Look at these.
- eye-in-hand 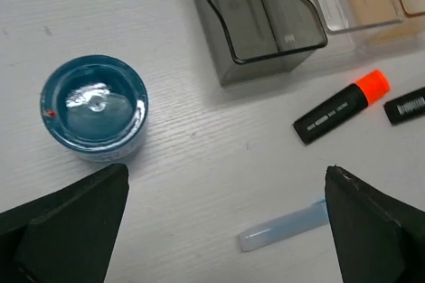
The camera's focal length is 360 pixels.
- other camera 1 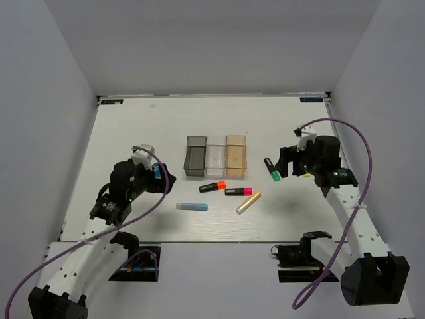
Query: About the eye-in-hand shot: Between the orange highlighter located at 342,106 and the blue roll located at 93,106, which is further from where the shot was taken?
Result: The orange highlighter.
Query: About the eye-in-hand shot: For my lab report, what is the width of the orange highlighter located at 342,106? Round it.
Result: 1 inch.
